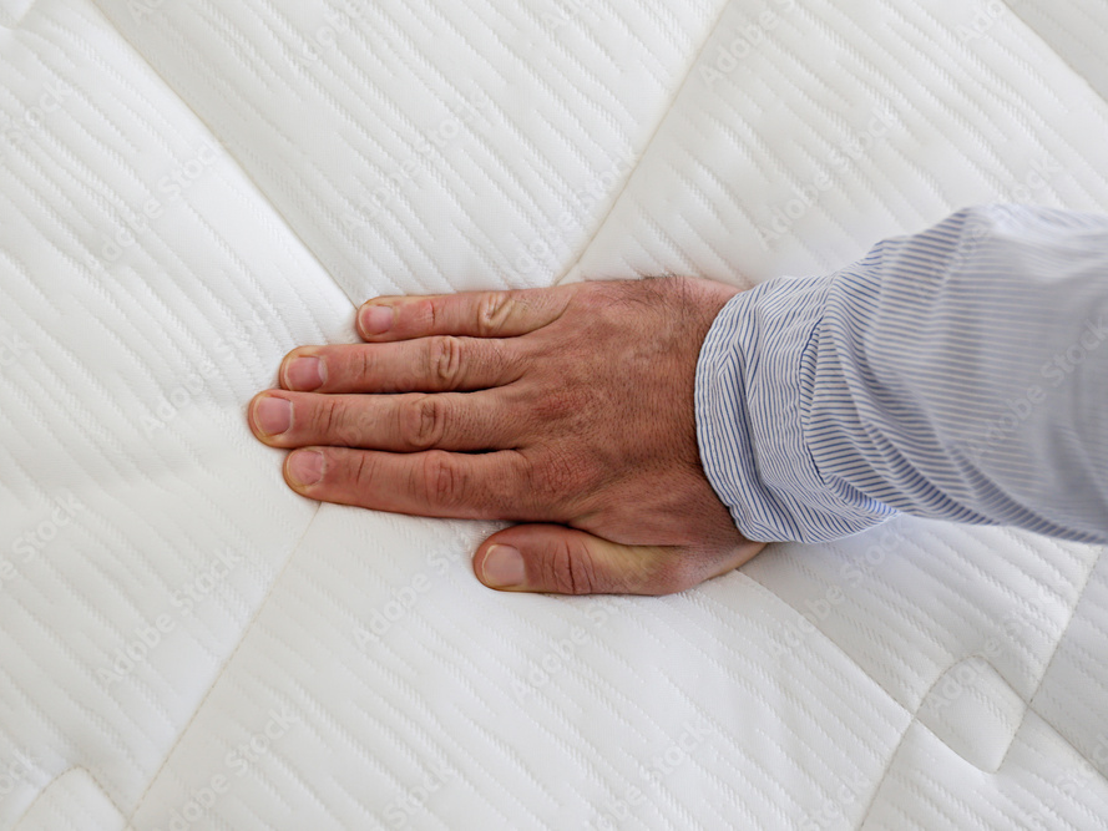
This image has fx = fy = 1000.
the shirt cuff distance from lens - 36.4 cm
